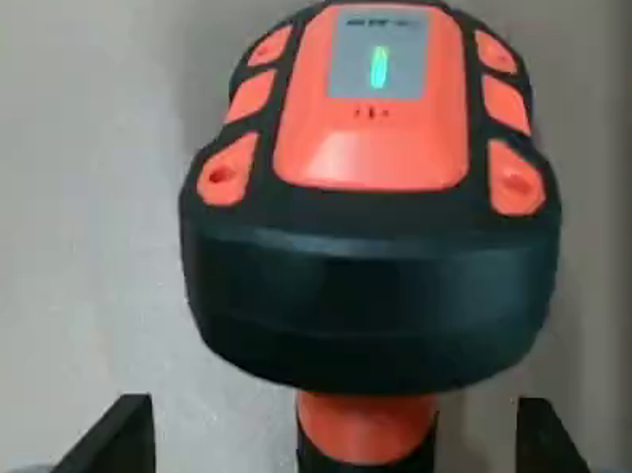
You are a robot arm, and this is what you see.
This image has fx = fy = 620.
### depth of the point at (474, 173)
The camera is 10.6 centimeters from the point at (474, 173).

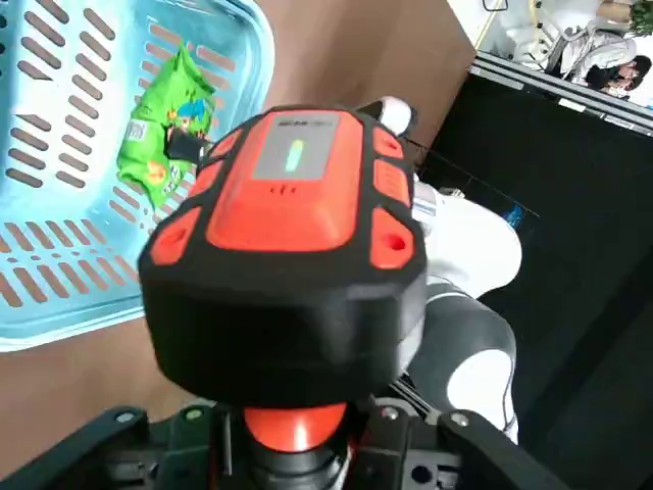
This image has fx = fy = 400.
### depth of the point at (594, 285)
The camera is 113.1 centimeters from the point at (594, 285).

